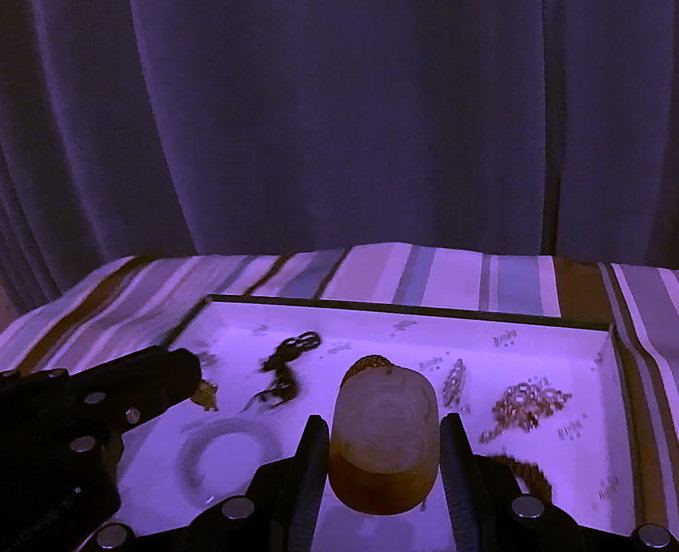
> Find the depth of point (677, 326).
28.7 cm
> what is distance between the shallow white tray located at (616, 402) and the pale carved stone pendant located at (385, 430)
18.2 cm
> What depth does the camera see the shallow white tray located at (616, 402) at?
20.8 cm
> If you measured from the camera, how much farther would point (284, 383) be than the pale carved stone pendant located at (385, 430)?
18.8 cm
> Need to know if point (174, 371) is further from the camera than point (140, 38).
no
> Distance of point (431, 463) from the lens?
11.1 cm
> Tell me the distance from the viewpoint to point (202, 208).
78.6 cm
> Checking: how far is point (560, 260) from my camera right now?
39.6 cm
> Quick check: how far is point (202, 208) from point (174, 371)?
69.9 cm
